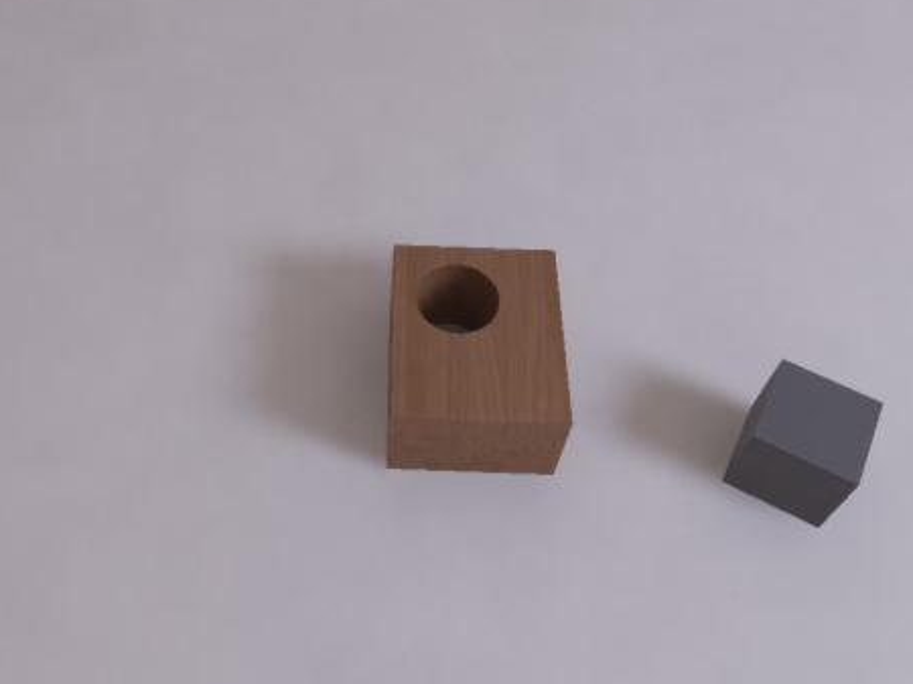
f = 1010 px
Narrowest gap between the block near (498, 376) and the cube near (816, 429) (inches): 2.4 inches
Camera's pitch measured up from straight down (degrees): 33°
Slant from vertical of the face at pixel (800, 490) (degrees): 0°
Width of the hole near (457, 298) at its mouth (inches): 1.2 inches
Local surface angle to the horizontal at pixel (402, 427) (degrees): 89°
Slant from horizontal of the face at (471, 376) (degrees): 0°
